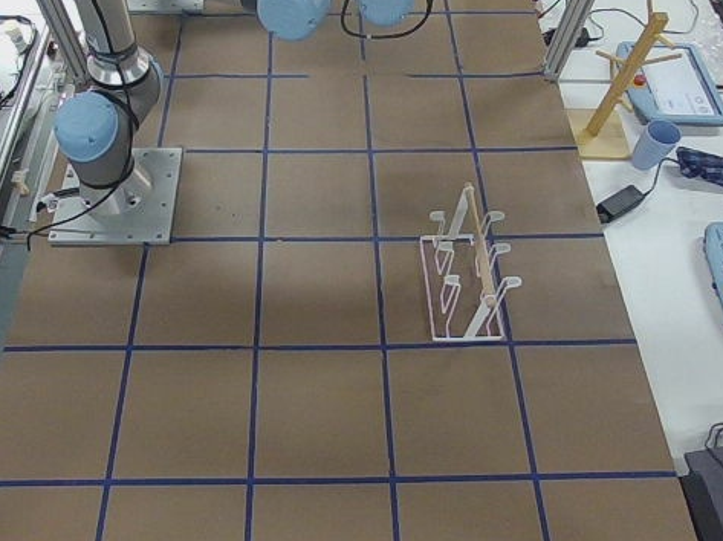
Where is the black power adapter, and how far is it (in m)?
(622, 200), 1.290 m
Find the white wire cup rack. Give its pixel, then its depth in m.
(465, 289), 1.107 m
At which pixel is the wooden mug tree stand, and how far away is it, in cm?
(601, 132), 139.9 cm
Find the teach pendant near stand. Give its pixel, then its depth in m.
(682, 90), 1.463 m
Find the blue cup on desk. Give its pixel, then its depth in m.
(659, 136), 1.307 m
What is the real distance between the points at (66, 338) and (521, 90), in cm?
117.8
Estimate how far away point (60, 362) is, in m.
1.051
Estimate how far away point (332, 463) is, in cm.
95.6
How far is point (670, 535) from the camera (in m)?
0.895
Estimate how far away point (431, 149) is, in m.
1.298
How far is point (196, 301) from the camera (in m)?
1.111
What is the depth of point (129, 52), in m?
1.032
